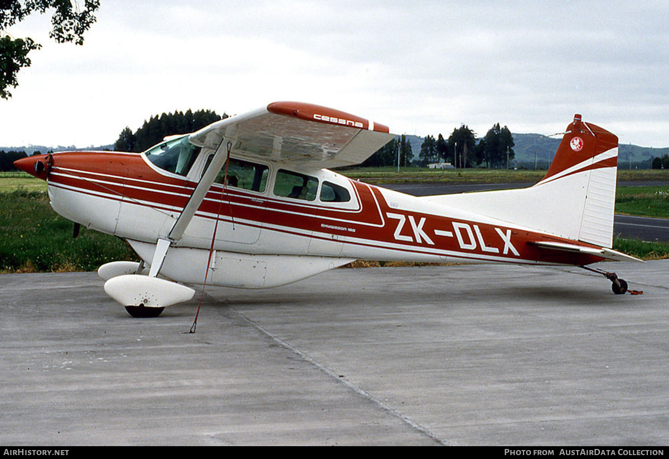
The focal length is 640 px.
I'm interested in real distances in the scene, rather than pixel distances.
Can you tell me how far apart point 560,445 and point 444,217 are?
243 inches

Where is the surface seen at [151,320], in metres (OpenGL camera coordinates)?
(-2.23, -1.11, -7.84)

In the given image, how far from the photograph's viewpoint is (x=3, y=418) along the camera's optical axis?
4.36 meters

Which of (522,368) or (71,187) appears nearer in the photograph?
(522,368)

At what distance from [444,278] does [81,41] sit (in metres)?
12.8

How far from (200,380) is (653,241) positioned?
54.9 ft

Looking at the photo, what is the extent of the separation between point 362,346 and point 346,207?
319 cm

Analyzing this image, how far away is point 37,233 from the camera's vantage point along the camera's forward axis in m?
14.6

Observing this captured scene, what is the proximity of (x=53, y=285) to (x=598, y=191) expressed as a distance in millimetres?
9084

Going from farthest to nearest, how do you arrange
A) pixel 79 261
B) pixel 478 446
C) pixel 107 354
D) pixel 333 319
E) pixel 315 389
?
pixel 79 261 > pixel 333 319 > pixel 107 354 > pixel 315 389 > pixel 478 446

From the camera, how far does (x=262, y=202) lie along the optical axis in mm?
9078

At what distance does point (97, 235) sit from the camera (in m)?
14.9

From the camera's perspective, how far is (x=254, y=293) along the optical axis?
10320 millimetres

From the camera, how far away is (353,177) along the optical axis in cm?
6394

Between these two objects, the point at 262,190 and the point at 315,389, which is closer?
the point at 315,389

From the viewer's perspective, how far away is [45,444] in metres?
3.88

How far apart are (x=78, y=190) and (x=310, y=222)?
10.4 ft

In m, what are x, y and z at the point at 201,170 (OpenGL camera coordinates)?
(-1.81, 0.80, -8.72)

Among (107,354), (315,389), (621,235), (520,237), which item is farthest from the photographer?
(621,235)

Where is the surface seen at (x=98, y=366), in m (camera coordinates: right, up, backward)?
(-2.12, -1.23, -5.76)

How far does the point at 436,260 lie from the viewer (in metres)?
10.0

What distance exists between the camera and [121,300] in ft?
25.5
